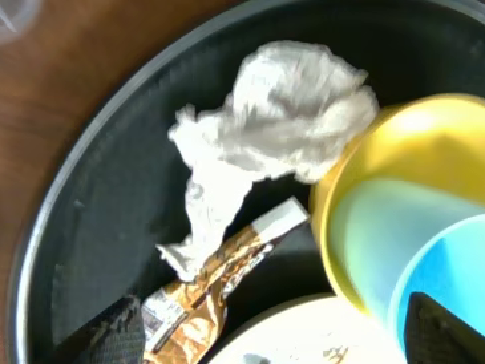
**Check whether the blue cup at pixel <419, 239> lies right of the TCP. (Y/N)**
Y

**how much further forward from the jaw tips to the round tray at pixel <433, 44>
Use a full sentence.**
Along the tool axis, the round tray at pixel <433, 44> sits beyond the tool tip by 17.9 cm.

**How do I reposition the tool tip sideways and up or down so it's aimed at the round tray at pixel <433, 44>? Use a full sentence.**
To line the gripper up with the round tray at pixel <433, 44>, it should move 8.9 cm to the right and 2.7 cm up.

